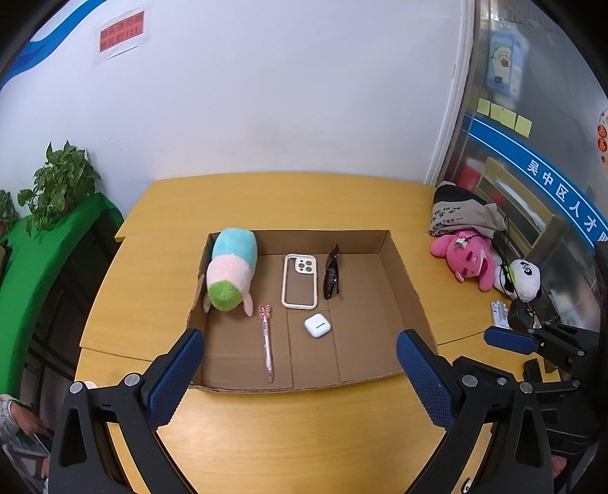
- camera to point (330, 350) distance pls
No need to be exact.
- around 43 cm
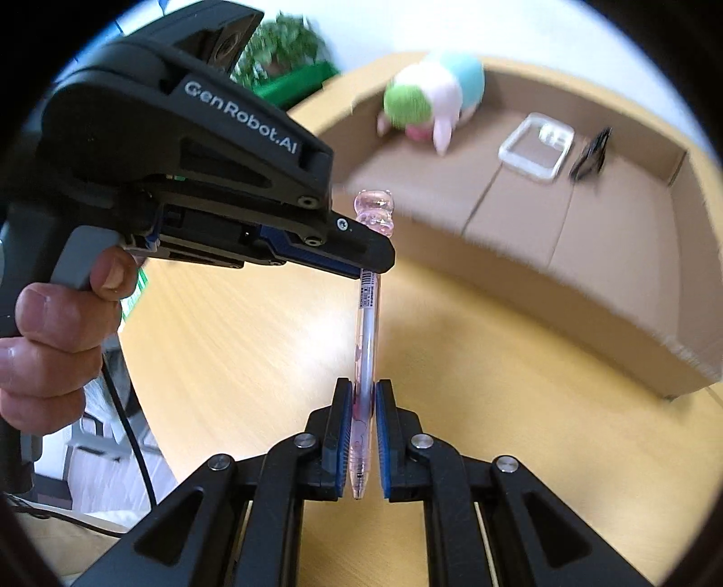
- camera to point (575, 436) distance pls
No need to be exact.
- around 15 cm
